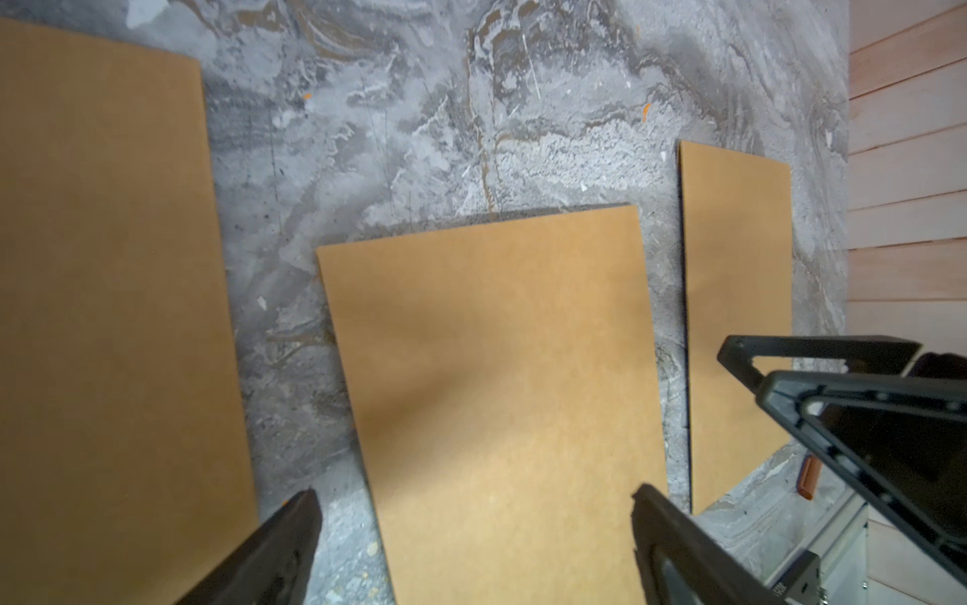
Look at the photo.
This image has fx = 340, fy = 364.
How far must the jaws travel forward to reach the level of the file bag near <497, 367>?
1: 0.058 metres
2: 0.100 metres
=> 1
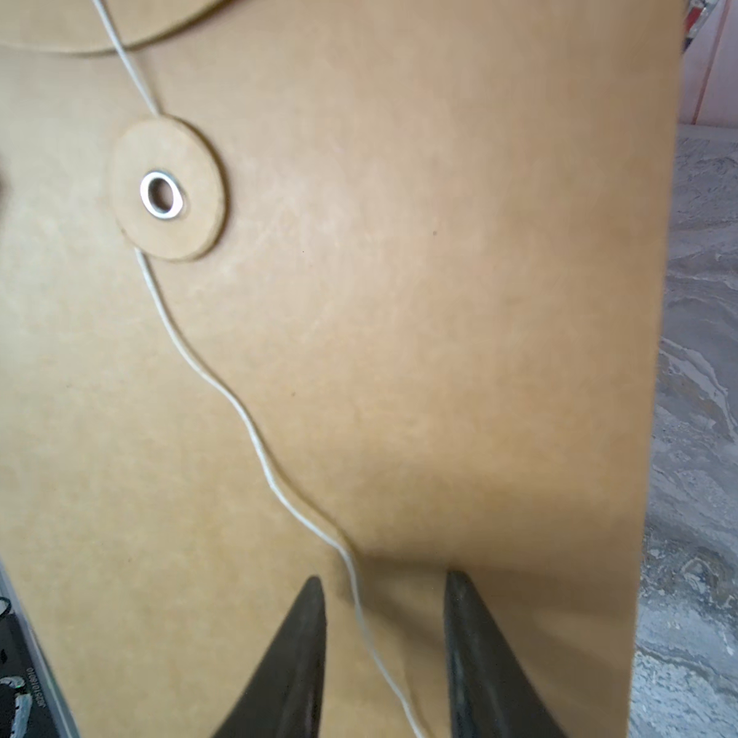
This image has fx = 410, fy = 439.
How far must the jaws travel forward to reach the level of the button disc near <168, 191>?
1: 0.022 metres
2: 0.011 metres
=> 1
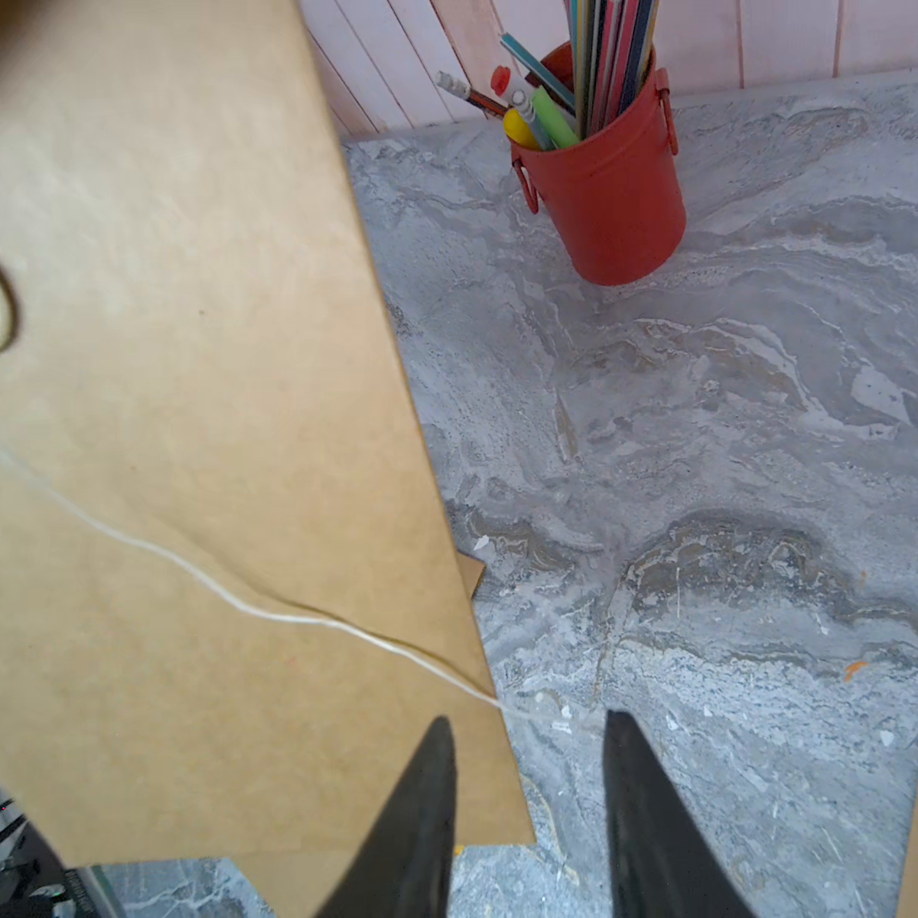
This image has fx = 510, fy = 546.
How far must the jaws travel forward to reach the level of the bag near <148, 478>?
1: 0.027 metres
2: 0.038 metres
3: 0.019 metres
4: 0.054 metres
=> 2
